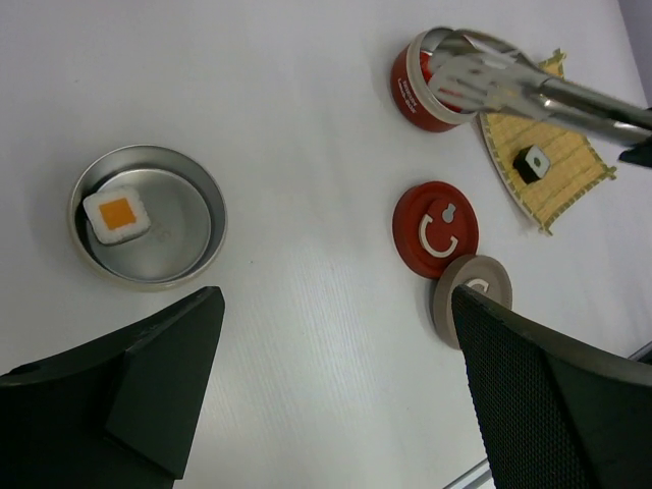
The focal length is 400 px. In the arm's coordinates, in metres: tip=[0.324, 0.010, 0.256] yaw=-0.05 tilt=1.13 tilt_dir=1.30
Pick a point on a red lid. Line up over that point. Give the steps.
Red lid: at (436, 229)
Going straight down, the gripper lands at: (223, 314)
Offset right in the image ≈ 0.235 m
Offset up in the image ≈ 0.101 m
Image right, in the arm's axes = (cos(yaw), sin(yaw)) = (cos(-0.05), sin(-0.05)) = (0.999, -0.050)
Image up, in the arm's axes = (-sin(yaw), cos(yaw)) = (0.050, 0.999)
Move = offset right * image right + offset up * image up = 0.235 * (0.999, -0.050) + 0.101 * (0.050, 0.999) = (0.240, 0.089) m
New position = tip + move = (0.324, 0.010) + (0.240, 0.089) = (0.564, 0.099) m
Length of the move = sqrt(0.240^2 + 0.089^2) = 0.256 m
Lined up before moving (within 0.02 m)? 0.256 >= 0.02, so no
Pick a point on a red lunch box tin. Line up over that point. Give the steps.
Red lunch box tin: at (408, 94)
Going straight down, the gripper lands at: (223, 314)
Offset right in the image ≈ 0.185 m
Offset up in the image ≈ 0.251 m
Image right, in the arm's axes = (cos(yaw), sin(yaw)) = (cos(-0.05), sin(-0.05)) = (0.999, -0.050)
Image up, in the arm's axes = (-sin(yaw), cos(yaw)) = (0.050, 0.999)
Move = offset right * image right + offset up * image up = 0.185 * (0.999, -0.050) + 0.251 * (0.050, 0.999) = (0.197, 0.241) m
New position = tip + move = (0.324, 0.010) + (0.197, 0.241) = (0.521, 0.251) m
Length of the move = sqrt(0.197^2 + 0.241^2) = 0.311 m
Lined up before moving (within 0.02 m)? 0.311 >= 0.02, so no
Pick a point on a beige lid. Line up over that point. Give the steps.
Beige lid: at (493, 277)
Going straight down, the gripper lands at: (223, 314)
Offset right in the image ≈ 0.315 m
Offset up in the image ≈ 0.049 m
Image right, in the arm's axes = (cos(yaw), sin(yaw)) = (cos(-0.05), sin(-0.05)) = (0.999, -0.050)
Image up, in the arm's axes = (-sin(yaw), cos(yaw)) = (0.050, 0.999)
Move = offset right * image right + offset up * image up = 0.315 * (0.999, -0.050) + 0.049 * (0.050, 0.999) = (0.317, 0.033) m
New position = tip + move = (0.324, 0.010) + (0.317, 0.033) = (0.641, 0.043) m
Length of the move = sqrt(0.317^2 + 0.033^2) = 0.319 m
Lined up before moving (within 0.02 m)? 0.319 >= 0.02, so no
